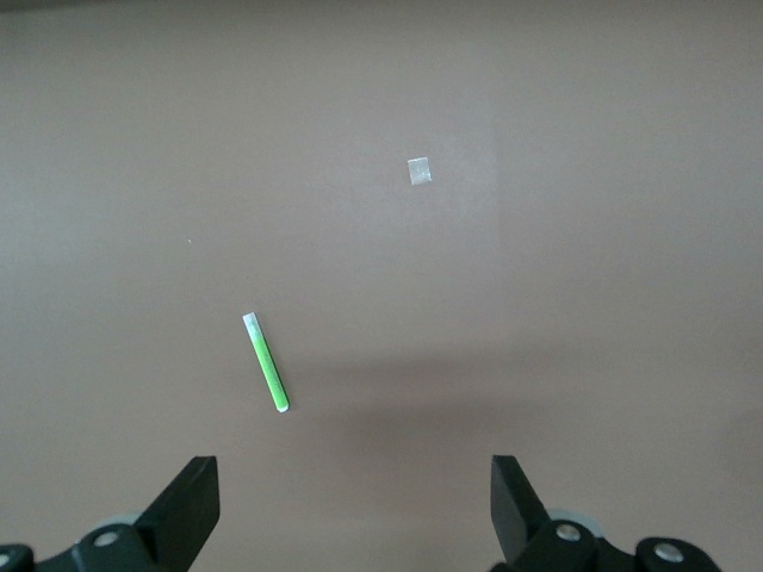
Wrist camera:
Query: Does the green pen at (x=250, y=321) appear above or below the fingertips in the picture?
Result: above
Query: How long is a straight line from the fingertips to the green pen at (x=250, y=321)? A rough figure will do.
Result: 44 centimeters
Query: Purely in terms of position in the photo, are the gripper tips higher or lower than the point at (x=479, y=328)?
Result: lower
